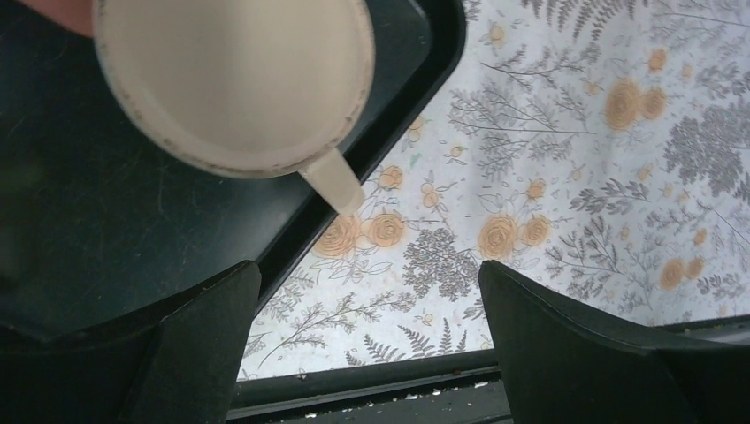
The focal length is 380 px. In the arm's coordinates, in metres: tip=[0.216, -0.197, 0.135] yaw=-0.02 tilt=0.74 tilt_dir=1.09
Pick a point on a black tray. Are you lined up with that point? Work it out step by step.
Black tray: pixel (126, 224)
Spot straight below the gripper: (307, 206)
Offset right in the picture ≈ -0.109 m
Offset up in the picture ≈ -0.005 m
Picture right, in the arm's axes = (cos(yaw), sin(yaw)) = (cos(-0.02), sin(-0.02)) = (1.000, -0.020)
Picture up, in the arm's axes = (-sin(yaw), cos(yaw)) = (0.020, 1.000)
Move = offset right · picture right + offset up · picture up = -0.109 · (1.000, -0.020) + (-0.005) · (0.020, 1.000) = (-0.109, -0.003) m
Goal = tip + move = (0.216, -0.197) + (-0.109, -0.003) = (0.107, -0.200) m
Distance to move = √((-0.109)² + (-0.003)²) = 0.109 m
Lined up (within 0.02 m)? 0.109 ≥ 0.02, so no
